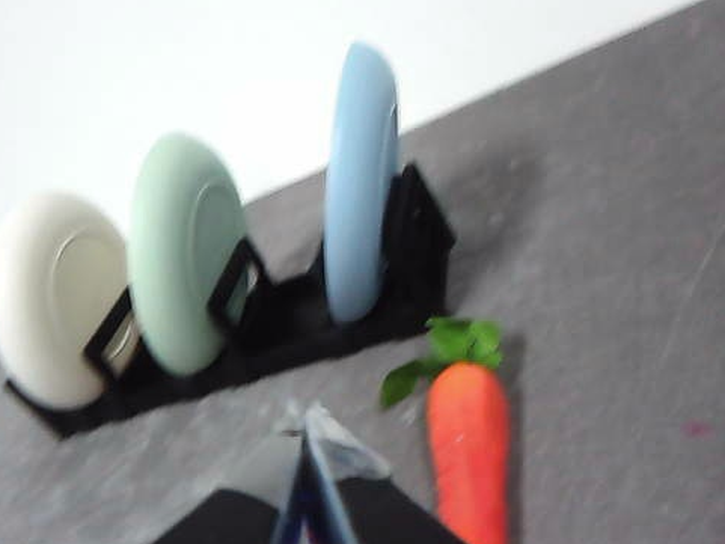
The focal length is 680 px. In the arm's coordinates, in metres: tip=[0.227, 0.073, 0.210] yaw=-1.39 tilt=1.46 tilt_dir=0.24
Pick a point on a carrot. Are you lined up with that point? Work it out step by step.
Carrot: at (471, 452)
Where the gripper would land if lowered vertically: below the image
Error right in the image ≈ 0.006 m
Error up in the image ≈ 0.157 m
Image right, in the arm's axes = (cos(yaw), sin(yaw)) = (cos(-1.39), sin(-1.39)) = (0.180, -0.984)
Image up, in the arm's axes = (-sin(yaw), cos(yaw)) = (0.984, 0.180)
Move = error right × image right + error up × image up = 0.006 × (0.180, -0.984) + 0.157 × (0.984, 0.180) = (0.156, 0.022) m
Goal = tip + move = (0.227, 0.073) + (0.156, 0.022) = (0.383, 0.095) m
Distance to move = √(0.156² + 0.022²) = 0.158 m
Lined up (within 0.02 m)? 0.158 ≥ 0.02, so no
